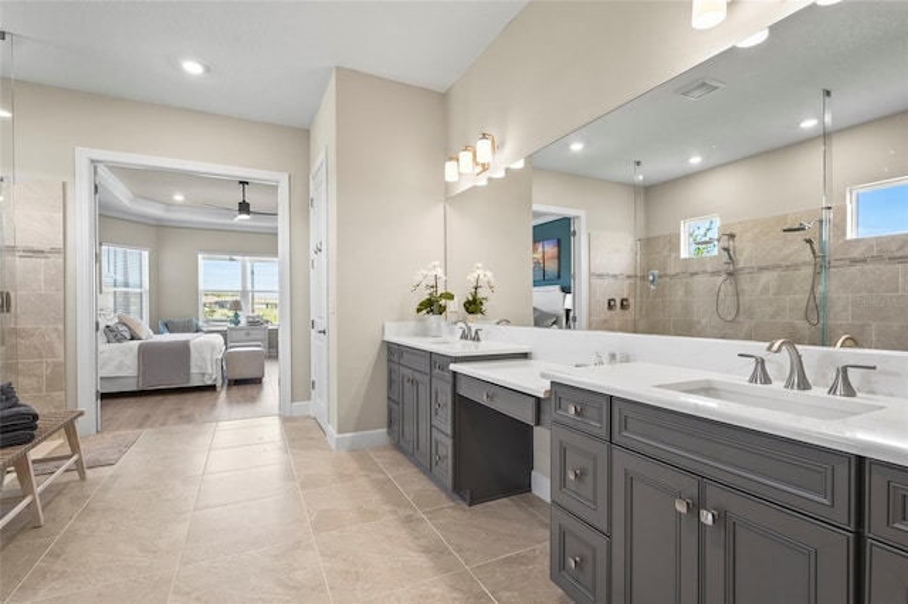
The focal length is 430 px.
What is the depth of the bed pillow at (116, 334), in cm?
521.9
